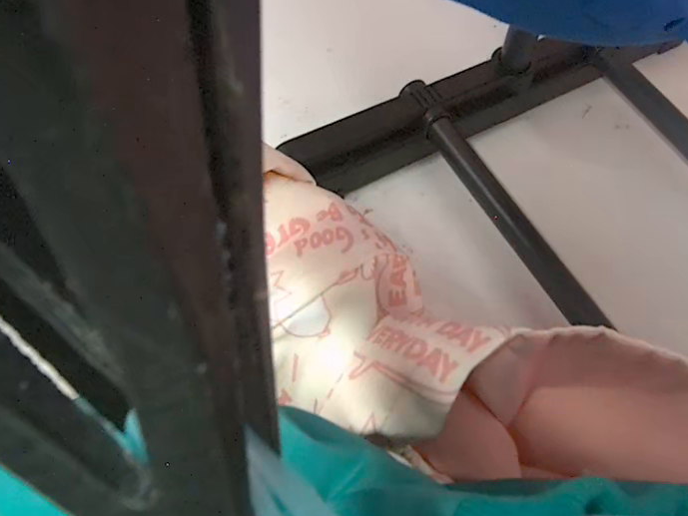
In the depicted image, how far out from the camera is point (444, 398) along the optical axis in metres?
0.232

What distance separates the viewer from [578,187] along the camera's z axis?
0.477 metres

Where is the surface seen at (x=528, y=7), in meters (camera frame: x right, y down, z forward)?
(0.097, -0.124, 0.344)

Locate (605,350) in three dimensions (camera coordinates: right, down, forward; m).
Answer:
(0.106, 0.034, 0.272)

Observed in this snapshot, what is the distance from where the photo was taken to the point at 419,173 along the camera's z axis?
47.6cm

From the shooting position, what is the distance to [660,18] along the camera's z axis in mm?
323

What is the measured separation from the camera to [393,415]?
237mm

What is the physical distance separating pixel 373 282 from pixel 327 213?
3.8 centimetres

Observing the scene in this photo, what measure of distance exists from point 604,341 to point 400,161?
0.752ft

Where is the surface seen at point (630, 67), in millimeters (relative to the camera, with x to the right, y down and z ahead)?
(221, -138, 504)

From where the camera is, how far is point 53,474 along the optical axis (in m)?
0.082

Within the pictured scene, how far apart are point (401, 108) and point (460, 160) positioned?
0.053 meters

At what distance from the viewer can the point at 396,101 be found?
1.492 ft

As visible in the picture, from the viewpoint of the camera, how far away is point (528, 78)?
0.484 m

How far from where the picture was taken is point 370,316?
25.9 cm
